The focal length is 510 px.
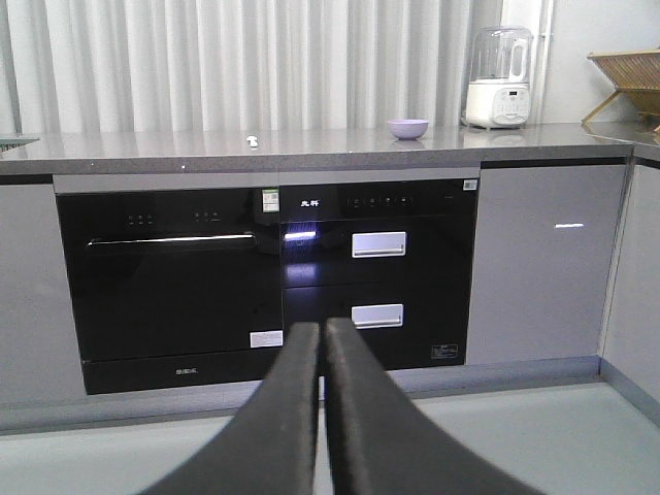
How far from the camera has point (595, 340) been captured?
1.71 meters

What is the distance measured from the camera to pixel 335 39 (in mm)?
1908

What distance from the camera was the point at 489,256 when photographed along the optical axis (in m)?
1.56

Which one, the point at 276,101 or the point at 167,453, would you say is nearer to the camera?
the point at 167,453

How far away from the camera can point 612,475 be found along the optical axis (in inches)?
52.74

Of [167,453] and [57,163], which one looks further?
[167,453]

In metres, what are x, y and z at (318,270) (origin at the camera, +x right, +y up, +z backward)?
(-0.001, -0.134, -1.508)

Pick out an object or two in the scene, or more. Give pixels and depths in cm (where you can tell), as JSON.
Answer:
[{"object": "bowl", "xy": [409, 128], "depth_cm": 159.2}, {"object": "spoon", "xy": [253, 139]}, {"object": "grey worktop", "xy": [156, 154]}, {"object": "white blender", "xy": [497, 77], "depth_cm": 192.0}, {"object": "pale pleated curtain", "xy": [207, 62], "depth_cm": 189.7}]

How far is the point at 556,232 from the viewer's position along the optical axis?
1568mm

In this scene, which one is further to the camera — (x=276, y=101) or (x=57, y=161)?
(x=276, y=101)

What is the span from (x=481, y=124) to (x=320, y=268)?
885 millimetres

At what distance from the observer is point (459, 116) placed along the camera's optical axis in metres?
2.06

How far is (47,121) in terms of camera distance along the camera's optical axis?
6.292ft

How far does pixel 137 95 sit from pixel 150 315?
34.65 inches

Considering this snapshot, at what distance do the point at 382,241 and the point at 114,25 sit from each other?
1.25m

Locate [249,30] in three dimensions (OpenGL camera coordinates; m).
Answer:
(-0.256, 0.721, -1.892)

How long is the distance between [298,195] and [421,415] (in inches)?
53.54

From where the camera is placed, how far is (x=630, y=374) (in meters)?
1.57
